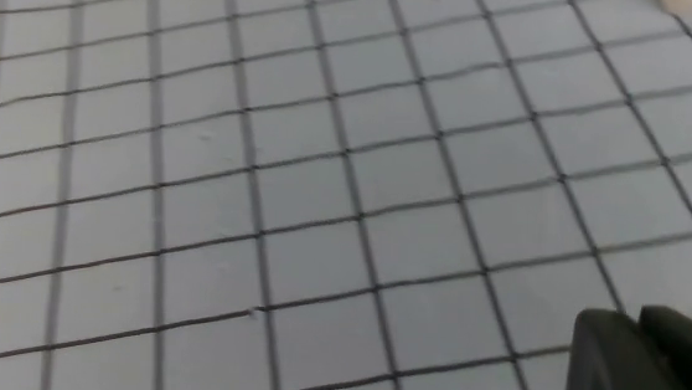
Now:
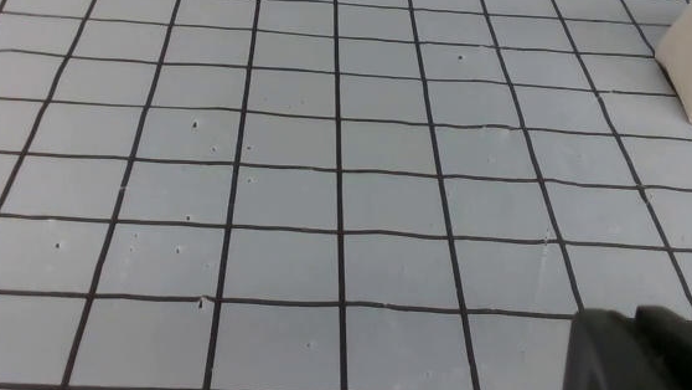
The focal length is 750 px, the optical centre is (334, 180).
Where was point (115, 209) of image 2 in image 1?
[156, 240]
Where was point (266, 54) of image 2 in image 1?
[249, 42]
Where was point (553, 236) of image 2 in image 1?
[555, 175]
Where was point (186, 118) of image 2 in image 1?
[195, 132]
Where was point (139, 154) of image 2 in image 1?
[164, 179]
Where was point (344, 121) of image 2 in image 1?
[338, 98]
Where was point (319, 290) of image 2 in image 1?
[351, 279]
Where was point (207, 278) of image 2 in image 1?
[252, 290]
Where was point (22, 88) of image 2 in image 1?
[41, 137]
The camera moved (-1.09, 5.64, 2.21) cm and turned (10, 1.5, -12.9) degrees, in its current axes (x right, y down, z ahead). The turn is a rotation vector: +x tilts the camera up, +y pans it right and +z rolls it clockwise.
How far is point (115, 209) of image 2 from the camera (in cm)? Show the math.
Same point in image 1: (156, 240)
Lens distortion: small
Corrected for the turn = (156, 240) rotated by (-10, -1.5, 12.9) degrees = (106, 329)
Shift in y = 329 − 209 = 120 px
Pixels from centre = 329 − 180 = 149 px
Depth = (focal length × move down − pixels from centre × move ahead) ÷ shift = (750 × 5.64 − 149 × 2.21) ÷ 120 = (4230 − 329.29) ÷ 120 = 3900.71 ÷ 120 = 32.5 cm
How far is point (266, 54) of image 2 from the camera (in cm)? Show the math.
Same point in image 1: (249, 42)
Lens distortion: small
Corrected for the turn = (249, 42) rotated by (-10, -1.5, 12.9) degrees = (249, 156)
Shift in y = 156 − 54 = 102 px
Pixels from centre = 156 − 180 = -24 px
Depth = (focal length × move down − pixels from centre × move ahead) ÷ shift = (750 × 5.64 − (-24) × 2.21) ÷ 102 = (4230 − (-53.04)) ÷ 102 = 4283.04 ÷ 102 = 42.0 cm
